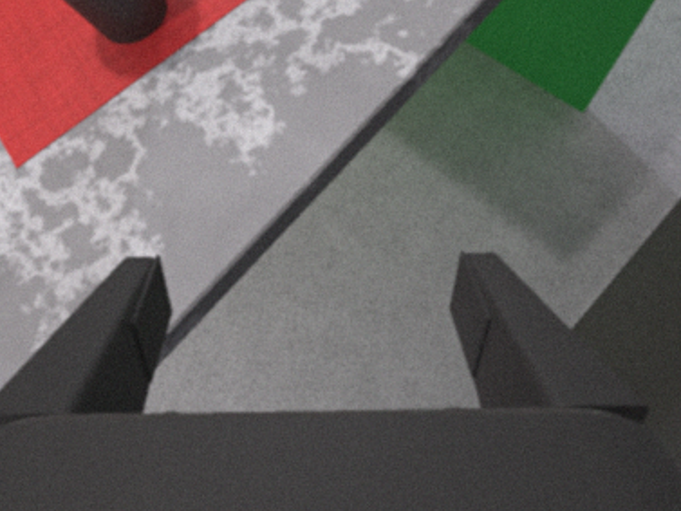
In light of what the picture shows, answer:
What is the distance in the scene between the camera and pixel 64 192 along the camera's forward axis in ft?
1.087

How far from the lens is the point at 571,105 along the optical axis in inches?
48.60

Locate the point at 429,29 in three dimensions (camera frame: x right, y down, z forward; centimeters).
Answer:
(5.7, -14.7, 32.8)

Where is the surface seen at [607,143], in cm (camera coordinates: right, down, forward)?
(61.9, -26.2, 120.4)

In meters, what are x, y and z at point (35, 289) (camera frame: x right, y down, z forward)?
(-0.195, 0.022, 0.316)

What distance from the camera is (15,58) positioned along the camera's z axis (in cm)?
36.5

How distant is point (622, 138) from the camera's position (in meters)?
1.203

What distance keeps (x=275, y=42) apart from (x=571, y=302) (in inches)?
38.70

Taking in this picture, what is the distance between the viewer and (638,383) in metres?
0.548

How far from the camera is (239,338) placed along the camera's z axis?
119.3cm

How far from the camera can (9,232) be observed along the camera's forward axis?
32.9cm

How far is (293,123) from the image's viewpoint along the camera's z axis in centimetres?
32.3

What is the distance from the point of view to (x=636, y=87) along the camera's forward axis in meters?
1.229
